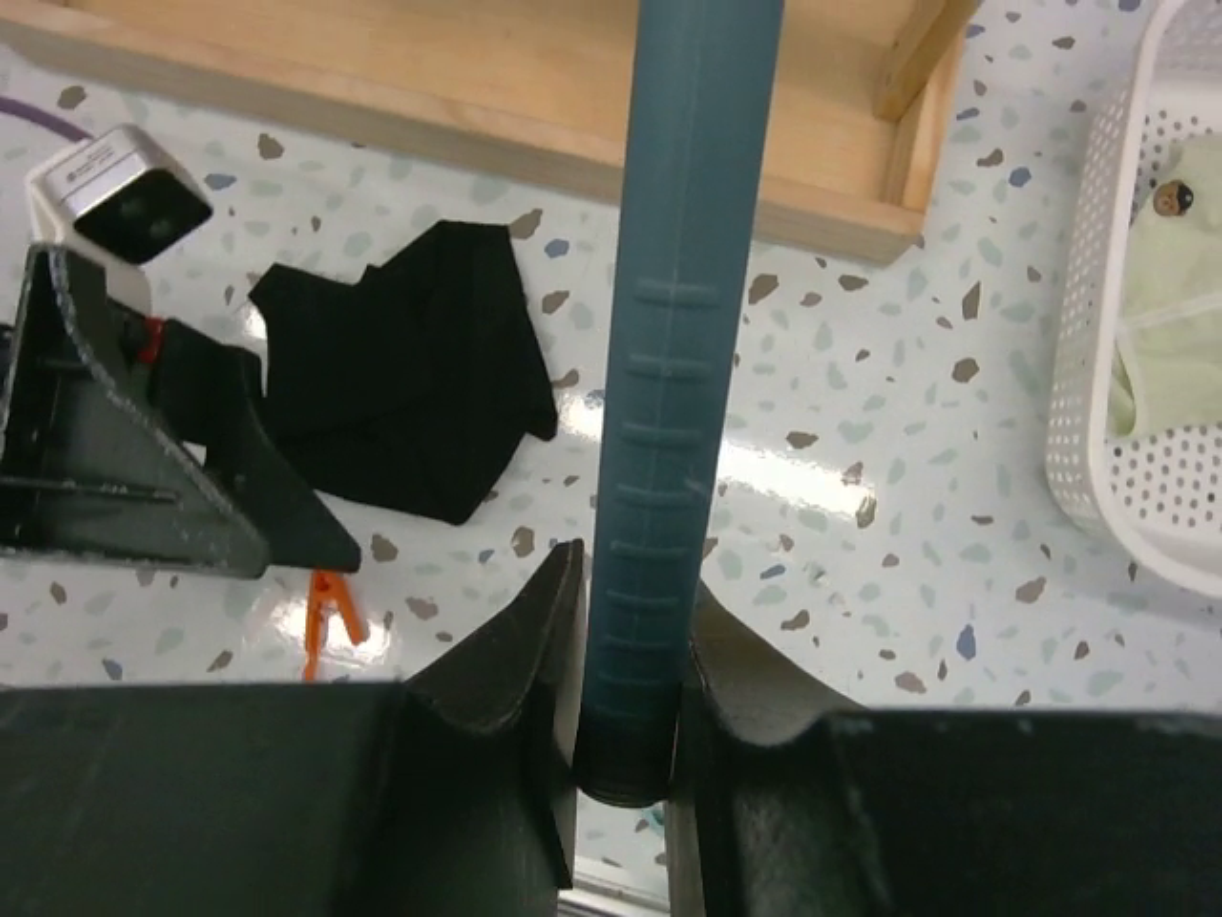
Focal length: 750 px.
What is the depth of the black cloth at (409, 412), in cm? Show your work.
True span ≈ 16.4 cm
Edge pixels: (372, 265), (437, 519)
Span in the image = sqrt((437 - 372)^2 + (519 - 265)^2) = 262 px
Distance from the camera = focal length * true span / span in the image = 750 * 16.4 / 262 = 46.9 cm
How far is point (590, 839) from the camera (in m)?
0.46
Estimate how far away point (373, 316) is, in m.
0.47
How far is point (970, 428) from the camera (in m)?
0.48
